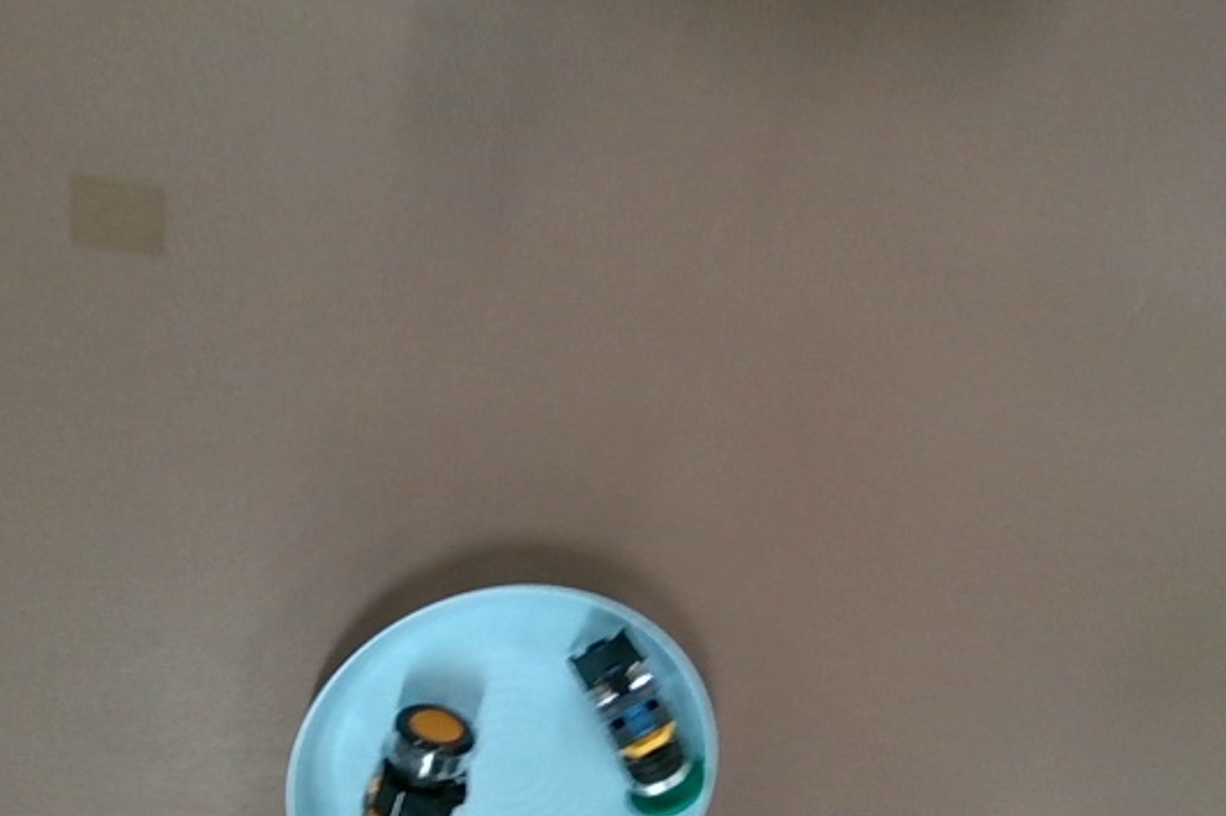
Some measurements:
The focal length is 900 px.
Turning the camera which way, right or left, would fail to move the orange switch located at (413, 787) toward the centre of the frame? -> right
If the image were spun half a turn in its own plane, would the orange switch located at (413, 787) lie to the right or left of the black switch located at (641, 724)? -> right
